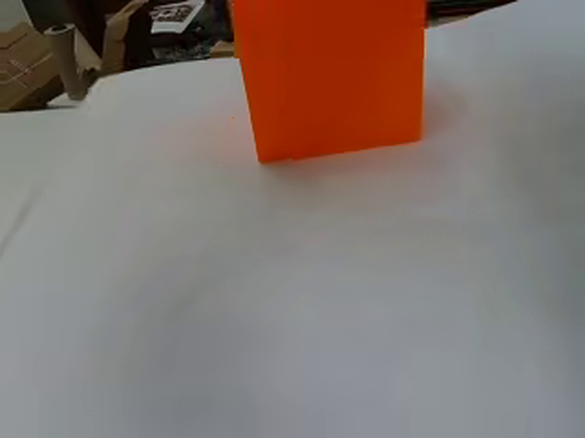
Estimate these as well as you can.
Give me the depth of the spot at pixel (81, 66). Give it in feet. Format: JSON
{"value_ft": 5.0}
I'd like the distance from the camera to the spot at pixel (145, 28). Give it in feet. Format: JSON
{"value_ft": 4.9}
Camera-to-spot at pixel (99, 15) range? Give it in feet. Format: JSON
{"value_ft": 11.5}
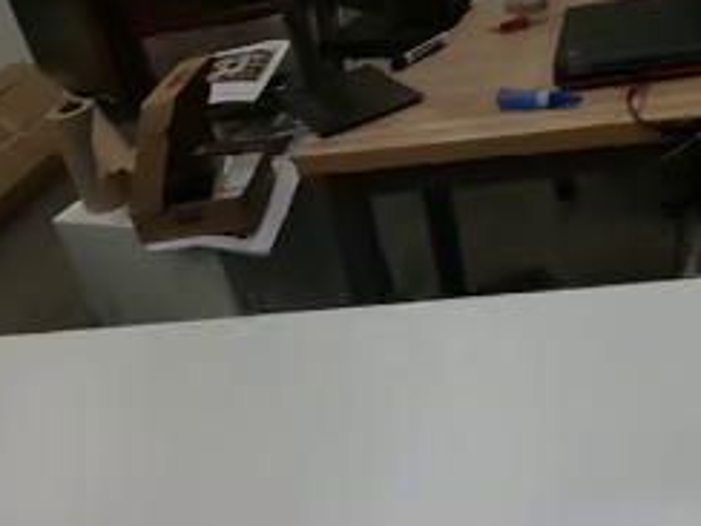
Give me the depth of the spot at pixel (271, 107). Give it in feet. Format: JSON
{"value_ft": 5.7}
I'd like the distance from the camera to the spot at pixel (475, 254). Give it in feet. Format: JSON
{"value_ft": 7.5}
Camera-to-spot at pixel (561, 403) range? Give it in feet. Format: JSON
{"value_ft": 1.7}
